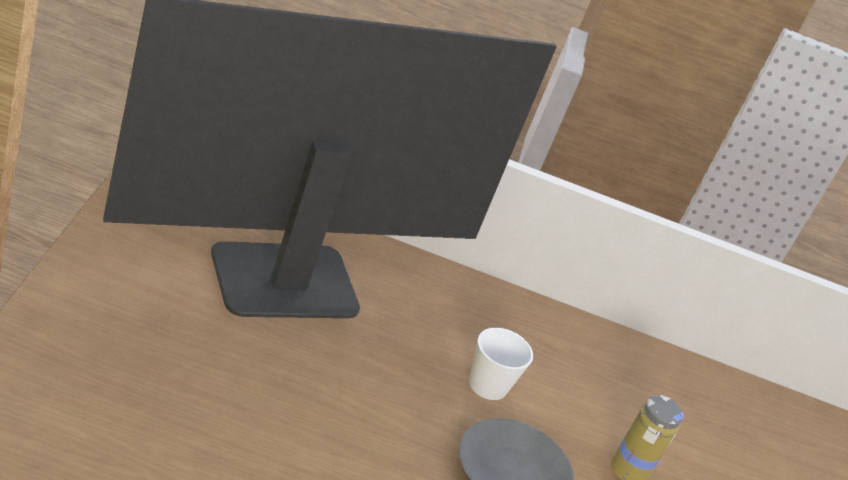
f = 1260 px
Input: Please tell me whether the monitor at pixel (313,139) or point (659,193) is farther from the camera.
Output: point (659,193)
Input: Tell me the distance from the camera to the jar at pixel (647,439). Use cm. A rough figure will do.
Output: 183
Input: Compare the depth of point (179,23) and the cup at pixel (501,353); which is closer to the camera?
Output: point (179,23)
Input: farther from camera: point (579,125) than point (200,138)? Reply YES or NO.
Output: YES.
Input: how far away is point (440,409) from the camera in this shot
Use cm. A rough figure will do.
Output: 189
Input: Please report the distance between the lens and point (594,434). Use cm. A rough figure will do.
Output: 195
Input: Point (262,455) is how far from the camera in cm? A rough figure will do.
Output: 171
